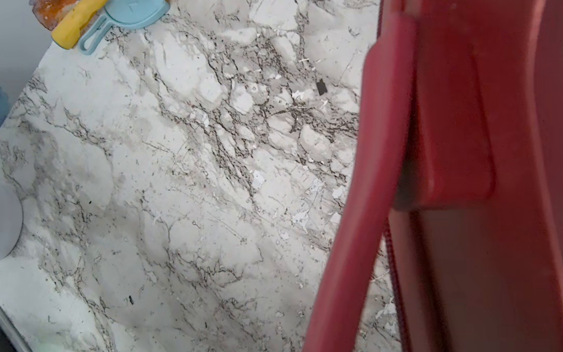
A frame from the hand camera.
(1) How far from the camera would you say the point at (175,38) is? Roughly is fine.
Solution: 40 centimetres
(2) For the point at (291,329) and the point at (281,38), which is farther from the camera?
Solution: the point at (281,38)
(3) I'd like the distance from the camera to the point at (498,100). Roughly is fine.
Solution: 6 centimetres
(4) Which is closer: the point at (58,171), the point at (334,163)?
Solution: the point at (334,163)
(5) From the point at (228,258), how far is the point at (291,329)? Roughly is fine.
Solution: 9 centimetres
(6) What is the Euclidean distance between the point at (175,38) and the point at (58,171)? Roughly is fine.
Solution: 21 centimetres
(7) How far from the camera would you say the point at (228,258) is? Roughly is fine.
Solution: 34 centimetres
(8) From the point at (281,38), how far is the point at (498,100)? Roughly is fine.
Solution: 32 centimetres
